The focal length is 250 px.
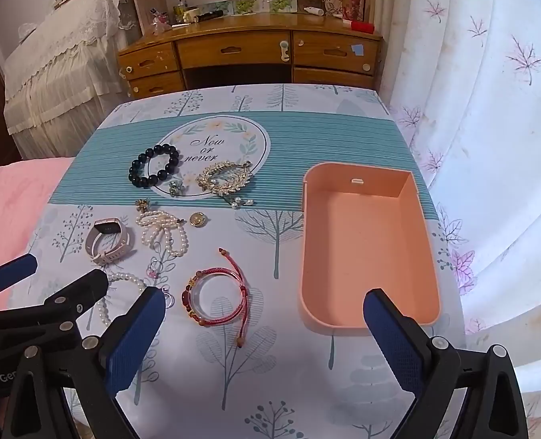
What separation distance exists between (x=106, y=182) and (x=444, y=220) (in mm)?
718

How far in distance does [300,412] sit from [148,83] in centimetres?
155.1

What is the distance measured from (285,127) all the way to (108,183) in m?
0.369

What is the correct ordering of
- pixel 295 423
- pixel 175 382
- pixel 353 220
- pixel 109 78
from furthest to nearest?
pixel 109 78 > pixel 353 220 > pixel 175 382 > pixel 295 423

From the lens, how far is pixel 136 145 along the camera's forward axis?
0.458 metres

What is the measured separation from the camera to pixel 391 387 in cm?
19.0

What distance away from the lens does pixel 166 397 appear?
19.5 cm

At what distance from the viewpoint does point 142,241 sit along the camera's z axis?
316mm

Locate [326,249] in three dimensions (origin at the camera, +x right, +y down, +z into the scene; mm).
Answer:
(68, 36, 290)

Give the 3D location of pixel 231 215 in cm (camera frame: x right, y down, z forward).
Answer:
(-5.3, -0.5, 33.5)

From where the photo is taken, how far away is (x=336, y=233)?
30.3 centimetres

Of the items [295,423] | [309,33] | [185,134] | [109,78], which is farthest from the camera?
[109,78]

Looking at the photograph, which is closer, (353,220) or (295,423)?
(295,423)

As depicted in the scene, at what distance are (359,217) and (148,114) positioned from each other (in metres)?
0.556

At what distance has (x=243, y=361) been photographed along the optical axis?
8.77 inches

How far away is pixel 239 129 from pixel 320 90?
259 mm

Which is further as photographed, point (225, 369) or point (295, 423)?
point (225, 369)

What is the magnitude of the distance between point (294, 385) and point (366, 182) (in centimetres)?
27.1

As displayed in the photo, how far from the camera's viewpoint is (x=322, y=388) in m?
0.199

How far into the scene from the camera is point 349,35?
2.778 feet

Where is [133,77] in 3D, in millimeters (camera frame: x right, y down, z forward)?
(-796, -837, 1089)

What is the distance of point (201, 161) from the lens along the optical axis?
40.9cm

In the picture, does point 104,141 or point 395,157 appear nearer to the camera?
point 395,157
